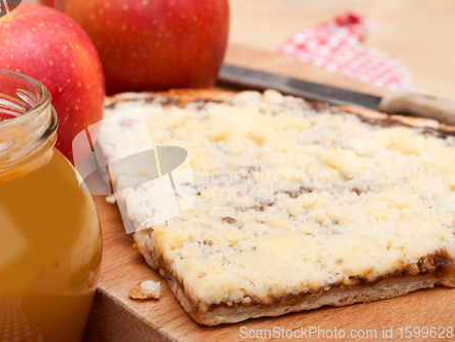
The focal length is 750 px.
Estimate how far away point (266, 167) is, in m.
0.32
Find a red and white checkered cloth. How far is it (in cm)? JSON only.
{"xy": [346, 52], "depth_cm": 56.3}
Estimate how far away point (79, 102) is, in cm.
32.1
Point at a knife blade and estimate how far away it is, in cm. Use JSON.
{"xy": [294, 87], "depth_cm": 40.3}
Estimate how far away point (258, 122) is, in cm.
34.6
